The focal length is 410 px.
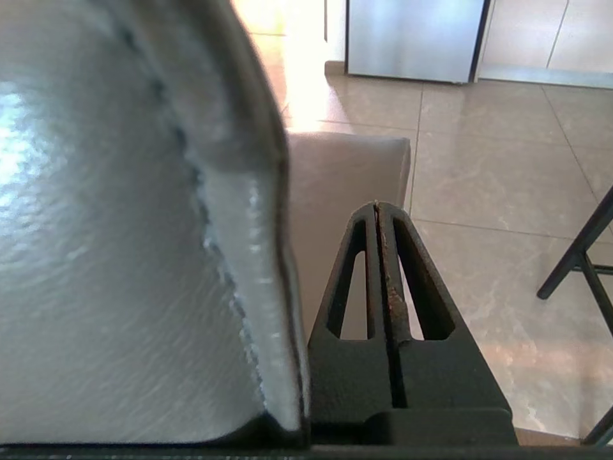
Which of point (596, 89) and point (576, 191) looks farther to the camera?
point (596, 89)

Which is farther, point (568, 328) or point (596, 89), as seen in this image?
point (596, 89)

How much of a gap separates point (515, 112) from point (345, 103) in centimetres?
78.3

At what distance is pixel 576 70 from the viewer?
1937 millimetres

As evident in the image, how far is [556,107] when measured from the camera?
1.854 m

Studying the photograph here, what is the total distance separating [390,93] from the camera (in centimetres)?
199.3

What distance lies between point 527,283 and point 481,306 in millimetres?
162

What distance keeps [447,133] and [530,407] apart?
1.179 meters

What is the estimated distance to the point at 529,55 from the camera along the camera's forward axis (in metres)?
1.964

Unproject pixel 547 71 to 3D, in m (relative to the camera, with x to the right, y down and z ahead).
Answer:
(1.220, -0.804, 1.978)

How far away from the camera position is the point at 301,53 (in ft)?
8.017

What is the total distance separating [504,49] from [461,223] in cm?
127.3

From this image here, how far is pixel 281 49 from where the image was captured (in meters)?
2.501

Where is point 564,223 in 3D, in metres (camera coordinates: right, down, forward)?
(0.805, -0.019, 1.213)

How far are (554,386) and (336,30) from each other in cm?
190.4

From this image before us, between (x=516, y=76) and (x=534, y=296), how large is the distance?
4.913ft

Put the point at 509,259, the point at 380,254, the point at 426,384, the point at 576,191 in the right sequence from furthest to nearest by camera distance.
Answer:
the point at 576,191 → the point at 509,259 → the point at 380,254 → the point at 426,384

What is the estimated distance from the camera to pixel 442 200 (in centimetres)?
132.3

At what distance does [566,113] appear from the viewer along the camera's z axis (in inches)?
71.05

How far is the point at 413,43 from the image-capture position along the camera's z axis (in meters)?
1.983

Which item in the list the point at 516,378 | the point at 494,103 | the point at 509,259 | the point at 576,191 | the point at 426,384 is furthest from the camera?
the point at 494,103

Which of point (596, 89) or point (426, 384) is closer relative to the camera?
point (426, 384)

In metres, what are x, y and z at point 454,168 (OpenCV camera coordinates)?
(0.541, -0.223, 1.465)
